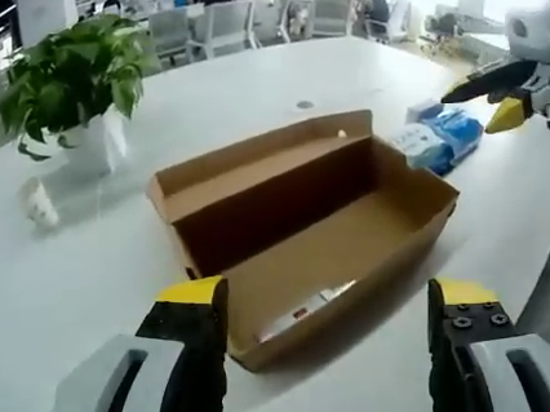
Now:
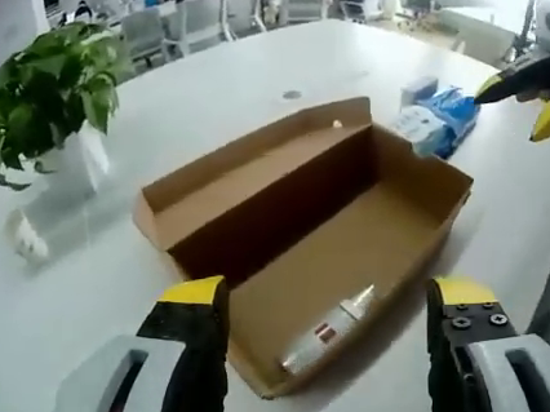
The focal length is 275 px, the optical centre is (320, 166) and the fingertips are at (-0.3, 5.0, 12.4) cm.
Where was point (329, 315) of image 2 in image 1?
[308, 301]
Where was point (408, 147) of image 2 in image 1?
[403, 160]
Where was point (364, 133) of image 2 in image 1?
[363, 143]
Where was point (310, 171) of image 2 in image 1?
[310, 172]
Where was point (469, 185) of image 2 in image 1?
[455, 197]
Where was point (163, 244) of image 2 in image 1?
[170, 217]
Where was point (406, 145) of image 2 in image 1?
[400, 157]
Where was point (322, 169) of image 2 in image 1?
[321, 172]
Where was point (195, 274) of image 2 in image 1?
[196, 251]
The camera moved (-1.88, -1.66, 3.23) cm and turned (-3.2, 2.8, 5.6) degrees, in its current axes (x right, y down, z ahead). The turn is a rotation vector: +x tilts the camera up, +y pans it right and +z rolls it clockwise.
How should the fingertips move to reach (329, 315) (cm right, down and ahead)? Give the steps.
Same point in image 1: (308, 301)
Lens distortion: too large to triangulate
Depth ≈ 22.9 cm
Right of the camera ≈ 0.8 cm
Down from the camera ≈ 13.9 cm
Offset = (right, down, depth) − fingertips = (0.8, 13.9, 22.9) − (-0.3, 5.0, 12.4) = (1.1, 8.9, 10.5) cm
Between the fingers? no
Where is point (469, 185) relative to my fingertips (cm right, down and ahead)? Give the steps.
Same point in image 1: (455, 197)
Lens distortion: too large to triangulate
Depth ≈ 27.7 cm
Right of the camera ≈ 16.8 cm
Down from the camera ≈ 2.1 cm
Offset = (right, down, depth) − fingertips = (16.8, 2.1, 27.7) − (-0.3, 5.0, 12.4) = (17.1, -2.9, 15.3) cm
Between the fingers? no
